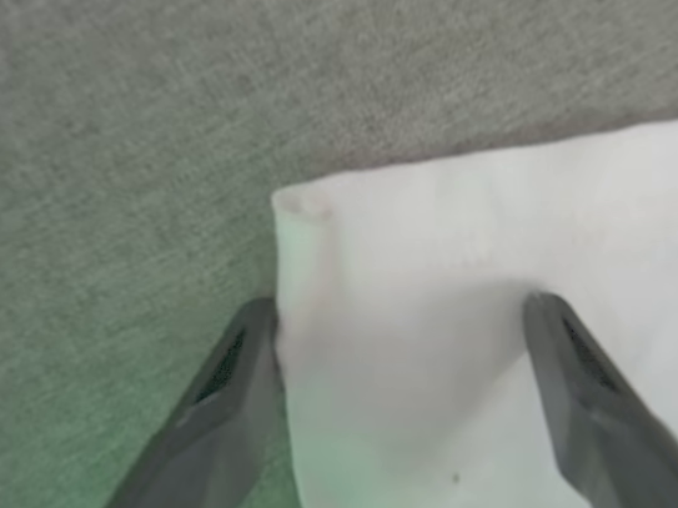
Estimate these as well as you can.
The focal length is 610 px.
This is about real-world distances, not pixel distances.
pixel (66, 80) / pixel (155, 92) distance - 17 millimeters
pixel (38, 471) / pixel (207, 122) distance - 76 millimeters
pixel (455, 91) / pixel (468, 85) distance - 3 millimeters
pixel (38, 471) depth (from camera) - 128 millimeters
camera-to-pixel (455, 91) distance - 127 millimeters
